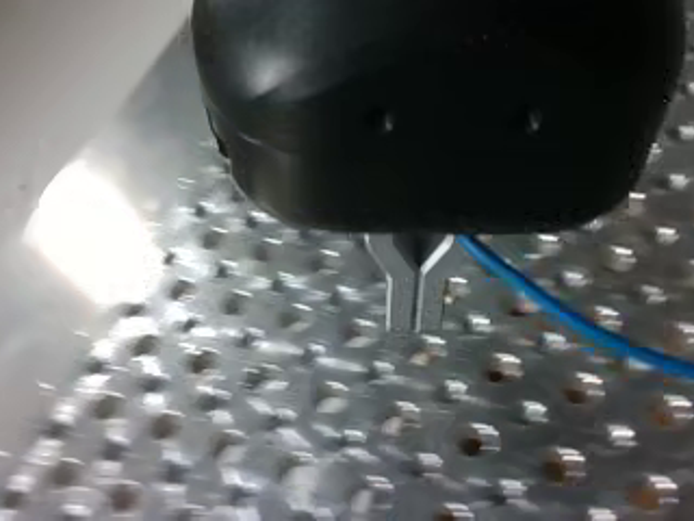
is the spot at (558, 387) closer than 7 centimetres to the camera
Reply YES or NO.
NO
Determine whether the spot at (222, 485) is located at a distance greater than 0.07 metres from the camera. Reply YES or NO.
YES
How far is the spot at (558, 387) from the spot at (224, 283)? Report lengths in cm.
I get 10.2 centimetres.
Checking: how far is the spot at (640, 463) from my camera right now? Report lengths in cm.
It's roughly 14.8 centimetres from the lens.
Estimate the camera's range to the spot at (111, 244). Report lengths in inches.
The camera is 8.8 inches from the spot at (111, 244).
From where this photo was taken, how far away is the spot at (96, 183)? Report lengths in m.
It's roughly 0.242 metres from the lens.
